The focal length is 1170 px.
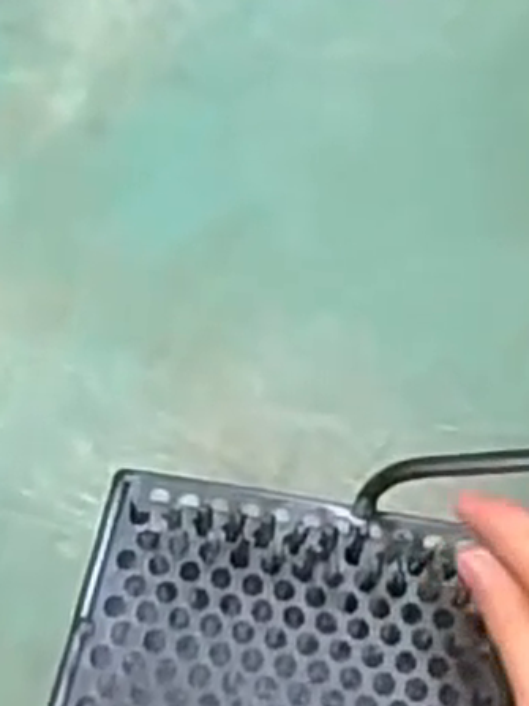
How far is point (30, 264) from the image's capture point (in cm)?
58.6

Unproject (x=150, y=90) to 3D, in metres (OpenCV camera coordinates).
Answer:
(-0.064, -0.147, 0.645)

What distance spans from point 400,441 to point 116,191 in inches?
7.89

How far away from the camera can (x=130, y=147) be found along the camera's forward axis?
0.625 meters

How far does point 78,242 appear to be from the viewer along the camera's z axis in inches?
23.40

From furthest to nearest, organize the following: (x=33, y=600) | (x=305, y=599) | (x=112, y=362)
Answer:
(x=112, y=362), (x=33, y=600), (x=305, y=599)

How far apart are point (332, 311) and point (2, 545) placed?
192 mm

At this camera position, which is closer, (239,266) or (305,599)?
(305,599)

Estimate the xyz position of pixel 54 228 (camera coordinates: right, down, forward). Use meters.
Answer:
(-0.107, -0.064, 0.596)

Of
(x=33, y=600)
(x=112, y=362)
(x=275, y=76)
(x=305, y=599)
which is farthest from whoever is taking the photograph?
(x=275, y=76)

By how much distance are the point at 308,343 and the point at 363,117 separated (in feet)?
0.464

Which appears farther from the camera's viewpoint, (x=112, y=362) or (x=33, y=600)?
(x=112, y=362)

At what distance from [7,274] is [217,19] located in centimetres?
20.6

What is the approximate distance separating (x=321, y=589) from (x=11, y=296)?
0.752 ft

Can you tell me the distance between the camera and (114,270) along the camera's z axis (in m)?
0.589

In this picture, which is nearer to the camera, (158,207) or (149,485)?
(149,485)

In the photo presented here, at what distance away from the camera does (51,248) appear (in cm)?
59.1

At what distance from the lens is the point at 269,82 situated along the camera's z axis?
0.648 metres

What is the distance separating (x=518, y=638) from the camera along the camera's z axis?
0.368 meters

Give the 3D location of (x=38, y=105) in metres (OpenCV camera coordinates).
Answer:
(-0.124, -0.136, 0.635)

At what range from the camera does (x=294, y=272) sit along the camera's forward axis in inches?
23.46

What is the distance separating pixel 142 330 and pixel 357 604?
19.6 cm

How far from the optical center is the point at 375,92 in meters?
0.644
